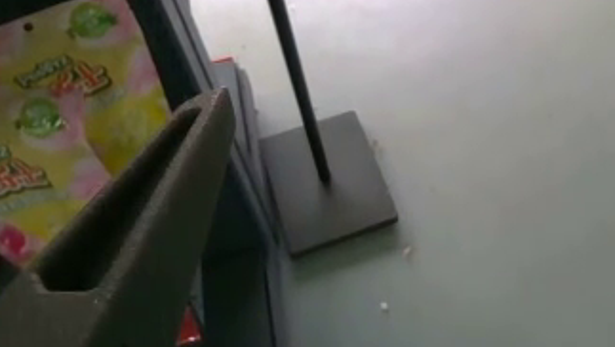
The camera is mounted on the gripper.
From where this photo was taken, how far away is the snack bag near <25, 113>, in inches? The camera is 22.2 in from the snack bag near <25, 113>.
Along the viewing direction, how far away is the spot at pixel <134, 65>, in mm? Maybe 657 mm.
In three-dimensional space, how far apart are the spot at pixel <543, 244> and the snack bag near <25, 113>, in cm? About 93.4 cm.
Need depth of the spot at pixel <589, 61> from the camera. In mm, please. Roughly 1392 mm.
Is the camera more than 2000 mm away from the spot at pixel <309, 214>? no
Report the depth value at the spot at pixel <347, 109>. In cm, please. Maybe 141.7 cm.
